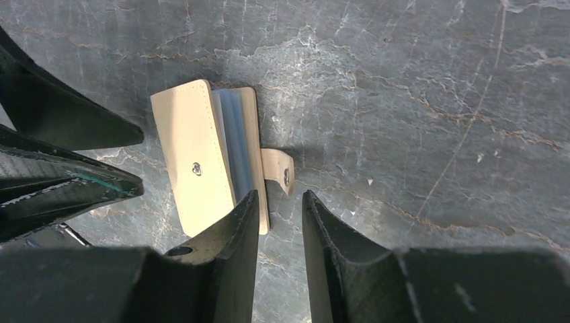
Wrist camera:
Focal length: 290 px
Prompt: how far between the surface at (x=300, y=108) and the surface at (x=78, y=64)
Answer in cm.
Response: 20.8 cm

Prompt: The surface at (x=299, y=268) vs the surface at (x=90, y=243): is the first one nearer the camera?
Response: yes

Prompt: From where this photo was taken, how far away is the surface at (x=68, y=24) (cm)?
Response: 24.3 cm

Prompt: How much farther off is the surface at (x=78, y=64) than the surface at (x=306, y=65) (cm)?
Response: 7.8 cm

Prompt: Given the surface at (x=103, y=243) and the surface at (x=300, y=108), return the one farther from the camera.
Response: the surface at (x=103, y=243)

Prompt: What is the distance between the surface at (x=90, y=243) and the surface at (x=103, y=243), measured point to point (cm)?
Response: 2.4 cm

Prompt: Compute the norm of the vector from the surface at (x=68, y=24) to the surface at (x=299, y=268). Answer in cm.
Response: 27.6 cm

